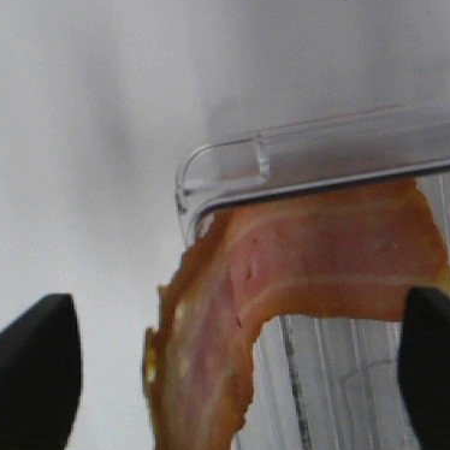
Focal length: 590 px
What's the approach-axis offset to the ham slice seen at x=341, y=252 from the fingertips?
57 millimeters.
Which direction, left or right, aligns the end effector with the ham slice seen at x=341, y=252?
Right.
